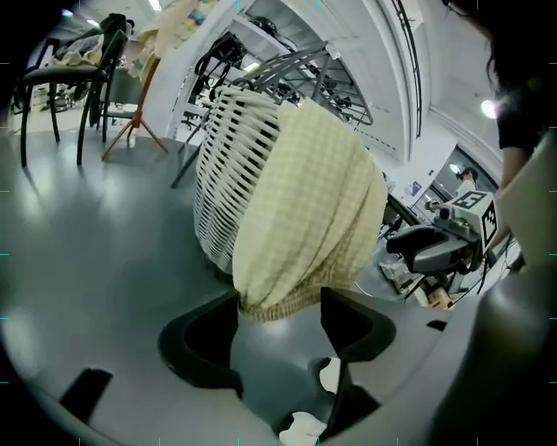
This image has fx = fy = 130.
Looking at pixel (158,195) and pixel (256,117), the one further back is pixel (158,195).
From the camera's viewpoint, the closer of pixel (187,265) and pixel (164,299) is pixel (164,299).
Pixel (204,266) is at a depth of 352 millimetres.
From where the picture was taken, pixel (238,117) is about 105 millimetres away.
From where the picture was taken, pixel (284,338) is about 304 millimetres away.
